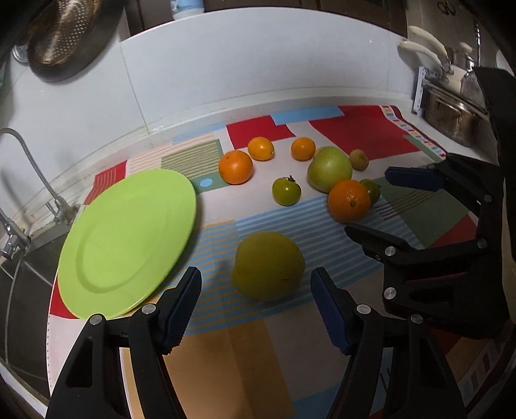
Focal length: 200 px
check: width of the big yellow-green fruit seen at (267, 271) < 0.11 meters? Reply YES or NO. -> YES
For this image, determine the depth of the big yellow-green fruit seen at (267, 271). In m, please. A rough figure will do. Digits only. -> 0.12
